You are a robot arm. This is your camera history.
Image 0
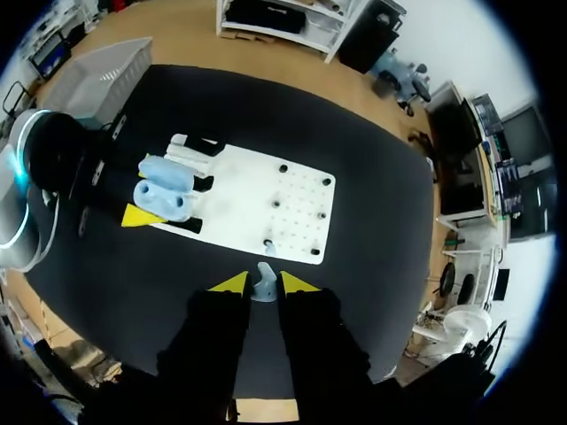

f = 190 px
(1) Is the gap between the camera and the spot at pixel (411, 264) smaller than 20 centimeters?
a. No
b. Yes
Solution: a.
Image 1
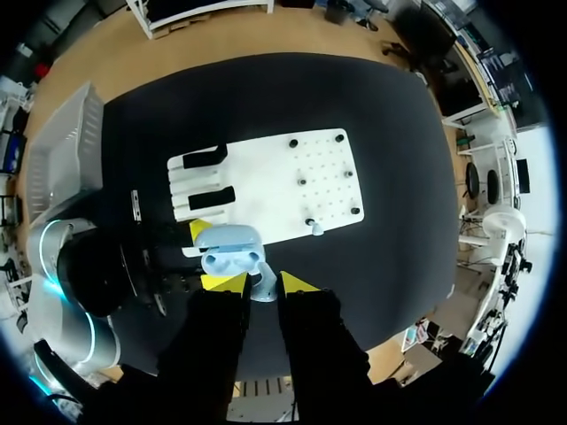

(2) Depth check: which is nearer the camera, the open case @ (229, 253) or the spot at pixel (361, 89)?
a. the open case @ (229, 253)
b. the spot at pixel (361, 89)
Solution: a.
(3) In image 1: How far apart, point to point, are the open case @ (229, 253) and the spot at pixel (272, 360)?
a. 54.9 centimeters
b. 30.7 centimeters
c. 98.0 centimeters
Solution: b.
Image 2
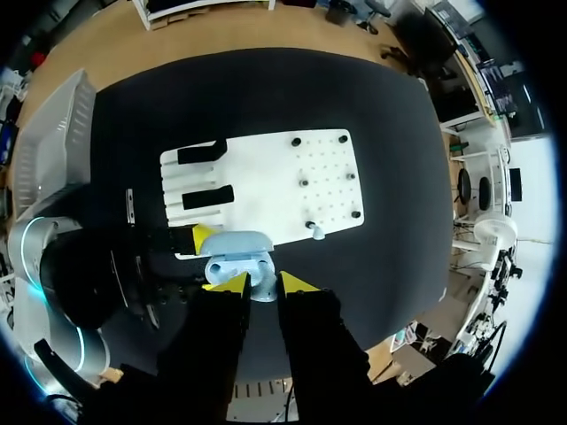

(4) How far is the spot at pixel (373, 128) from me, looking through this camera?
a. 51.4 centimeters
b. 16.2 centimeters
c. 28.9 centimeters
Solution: c.
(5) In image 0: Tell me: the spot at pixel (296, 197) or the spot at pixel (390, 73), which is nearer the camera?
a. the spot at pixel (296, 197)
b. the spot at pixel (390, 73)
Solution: a.
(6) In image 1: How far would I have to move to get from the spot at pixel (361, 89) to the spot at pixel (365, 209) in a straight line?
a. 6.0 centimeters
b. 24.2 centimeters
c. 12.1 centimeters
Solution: b.
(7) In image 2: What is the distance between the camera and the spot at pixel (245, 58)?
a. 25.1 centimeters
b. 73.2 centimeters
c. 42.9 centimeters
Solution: a.
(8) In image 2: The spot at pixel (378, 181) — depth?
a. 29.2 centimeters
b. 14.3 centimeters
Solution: a.
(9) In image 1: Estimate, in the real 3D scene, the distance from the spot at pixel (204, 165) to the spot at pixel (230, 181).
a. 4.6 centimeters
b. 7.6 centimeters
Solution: a.
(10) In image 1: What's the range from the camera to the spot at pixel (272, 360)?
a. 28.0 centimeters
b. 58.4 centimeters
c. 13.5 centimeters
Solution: a.
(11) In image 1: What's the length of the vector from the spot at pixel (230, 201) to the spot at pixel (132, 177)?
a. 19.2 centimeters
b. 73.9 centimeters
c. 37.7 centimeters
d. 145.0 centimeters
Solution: a.
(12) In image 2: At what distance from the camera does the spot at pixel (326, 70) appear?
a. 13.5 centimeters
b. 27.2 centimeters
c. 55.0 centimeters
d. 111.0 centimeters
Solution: b.
